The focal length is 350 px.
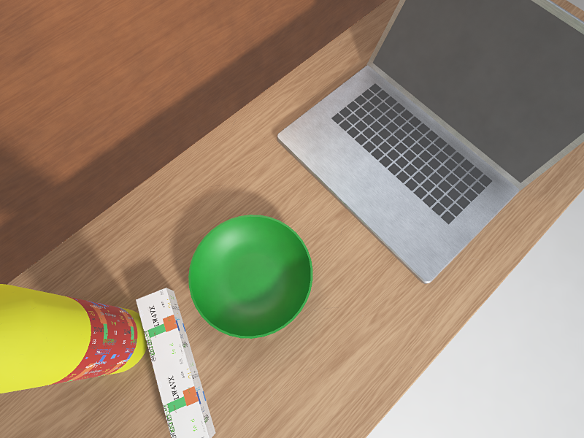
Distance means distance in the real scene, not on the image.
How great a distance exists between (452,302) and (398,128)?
0.976 feet

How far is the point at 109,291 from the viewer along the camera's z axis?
1.734 feet

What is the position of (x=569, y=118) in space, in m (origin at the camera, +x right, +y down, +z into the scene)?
(0.382, -0.138, 0.485)

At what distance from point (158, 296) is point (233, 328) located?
0.373 feet

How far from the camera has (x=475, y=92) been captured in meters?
0.550

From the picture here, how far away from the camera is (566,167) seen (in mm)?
596

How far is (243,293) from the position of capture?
0.523m

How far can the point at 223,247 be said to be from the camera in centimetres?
53.7

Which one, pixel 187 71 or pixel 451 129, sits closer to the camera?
pixel 451 129

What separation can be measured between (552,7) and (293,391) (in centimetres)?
60.4

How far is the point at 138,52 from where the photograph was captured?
0.597 metres

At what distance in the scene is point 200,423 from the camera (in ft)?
1.438

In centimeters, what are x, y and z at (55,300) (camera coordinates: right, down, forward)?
(-22.2, 7.6, 33.0)

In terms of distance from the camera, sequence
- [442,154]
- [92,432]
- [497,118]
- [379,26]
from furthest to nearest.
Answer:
[379,26] > [442,154] > [497,118] > [92,432]

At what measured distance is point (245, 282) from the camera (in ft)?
1.734

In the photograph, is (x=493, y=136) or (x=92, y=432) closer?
(x=92, y=432)

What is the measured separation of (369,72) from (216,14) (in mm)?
305
